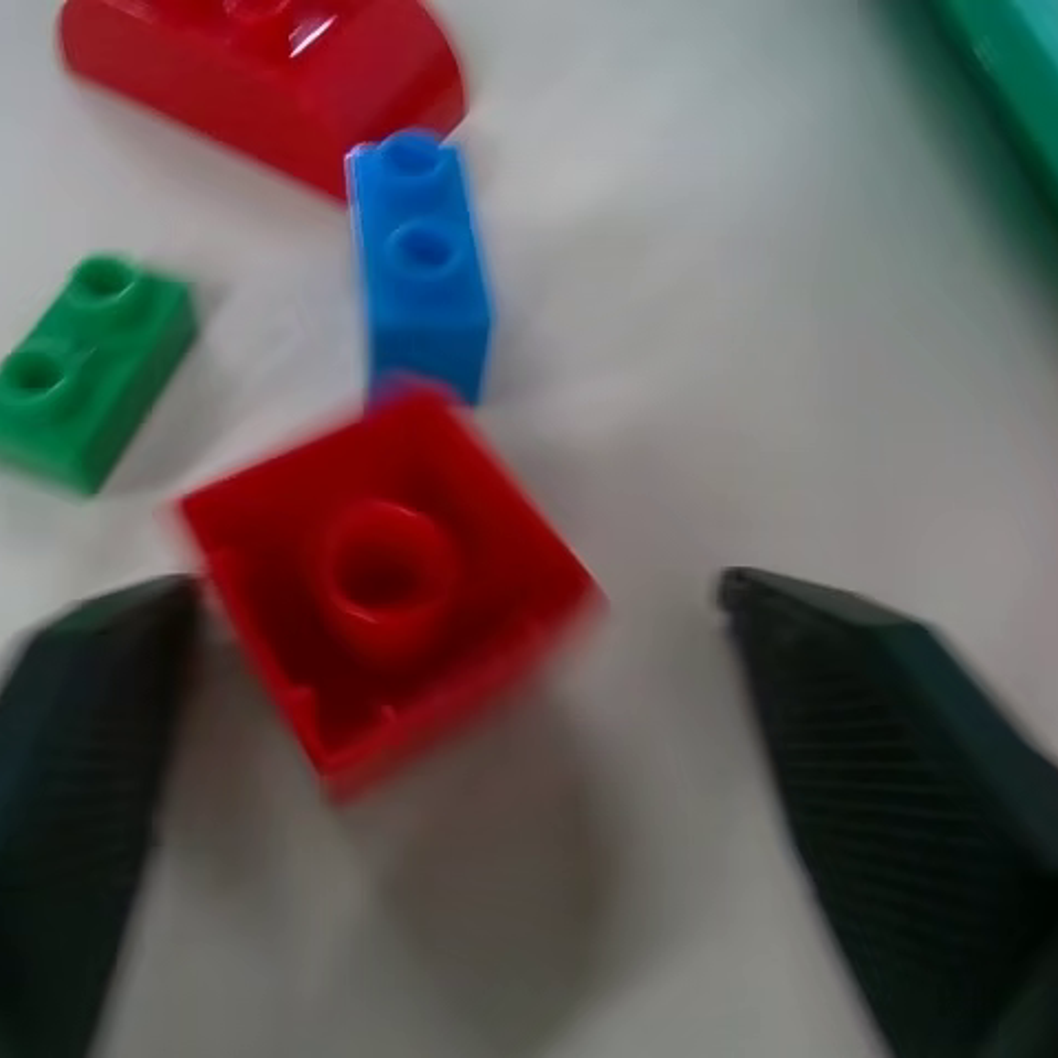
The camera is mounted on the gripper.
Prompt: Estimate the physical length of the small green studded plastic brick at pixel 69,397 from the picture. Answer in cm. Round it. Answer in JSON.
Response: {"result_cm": 3}

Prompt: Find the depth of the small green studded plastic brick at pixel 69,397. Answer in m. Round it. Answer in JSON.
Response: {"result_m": 0.11}

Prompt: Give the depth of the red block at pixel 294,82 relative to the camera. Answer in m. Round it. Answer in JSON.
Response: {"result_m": 0.13}

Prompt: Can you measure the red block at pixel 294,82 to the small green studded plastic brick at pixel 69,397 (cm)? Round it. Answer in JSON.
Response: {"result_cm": 6}

